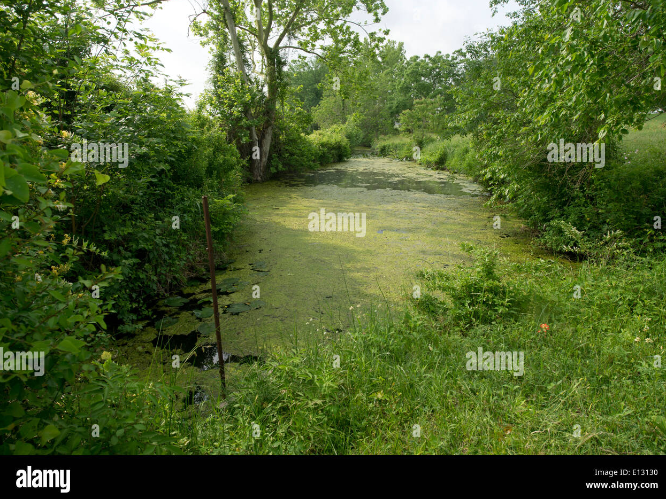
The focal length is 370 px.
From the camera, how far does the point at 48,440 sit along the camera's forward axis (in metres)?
1.01

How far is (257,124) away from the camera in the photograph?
10.4 metres

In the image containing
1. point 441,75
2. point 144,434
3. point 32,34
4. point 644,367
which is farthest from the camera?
point 441,75

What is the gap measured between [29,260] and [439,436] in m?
1.88

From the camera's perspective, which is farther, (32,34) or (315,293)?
(315,293)

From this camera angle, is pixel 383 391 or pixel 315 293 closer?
pixel 383 391

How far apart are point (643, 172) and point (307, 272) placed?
4.48m

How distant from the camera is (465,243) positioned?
12.4ft

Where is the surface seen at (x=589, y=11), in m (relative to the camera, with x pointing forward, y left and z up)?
(3.78, -2.68, 2.49)

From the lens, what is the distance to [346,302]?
385 centimetres

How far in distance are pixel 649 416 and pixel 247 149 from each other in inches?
423

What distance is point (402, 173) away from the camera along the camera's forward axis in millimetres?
14201

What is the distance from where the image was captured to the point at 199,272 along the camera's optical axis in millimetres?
4551

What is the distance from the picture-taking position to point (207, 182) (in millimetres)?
5263

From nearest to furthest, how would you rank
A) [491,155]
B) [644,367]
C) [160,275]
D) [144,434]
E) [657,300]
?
1. [144,434]
2. [644,367]
3. [657,300]
4. [160,275]
5. [491,155]

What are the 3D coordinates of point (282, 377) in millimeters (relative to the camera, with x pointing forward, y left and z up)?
(2327, 322, -816)

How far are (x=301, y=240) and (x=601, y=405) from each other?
445 cm

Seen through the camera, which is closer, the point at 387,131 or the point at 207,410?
the point at 207,410

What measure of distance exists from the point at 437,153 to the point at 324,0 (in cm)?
741

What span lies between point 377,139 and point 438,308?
3169 centimetres

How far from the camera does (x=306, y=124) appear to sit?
12.5m

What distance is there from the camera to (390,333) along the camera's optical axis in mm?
2820

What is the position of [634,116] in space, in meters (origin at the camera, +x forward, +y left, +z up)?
(3.66, -3.05, 1.35)
